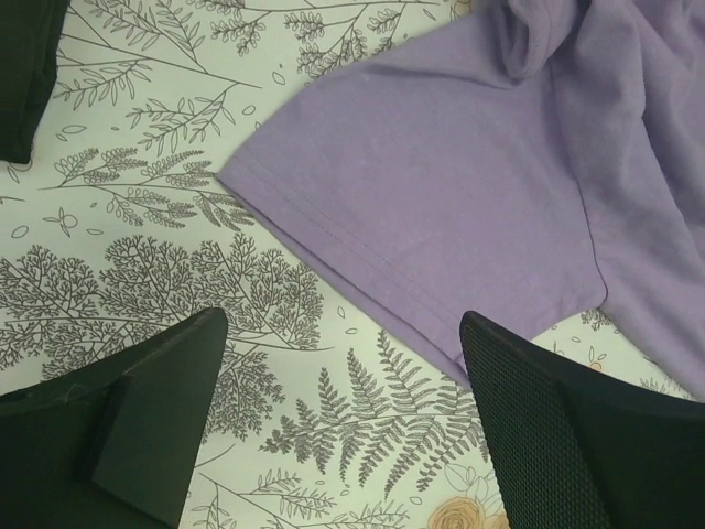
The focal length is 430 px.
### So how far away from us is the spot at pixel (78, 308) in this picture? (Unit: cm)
19.4

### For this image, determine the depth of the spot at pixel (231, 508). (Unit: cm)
22.7

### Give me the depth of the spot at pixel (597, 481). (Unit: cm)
6.9

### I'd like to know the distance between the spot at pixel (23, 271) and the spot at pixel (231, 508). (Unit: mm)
155

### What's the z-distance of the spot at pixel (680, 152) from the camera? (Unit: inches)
9.4

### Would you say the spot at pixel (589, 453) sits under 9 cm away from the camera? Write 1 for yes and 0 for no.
1

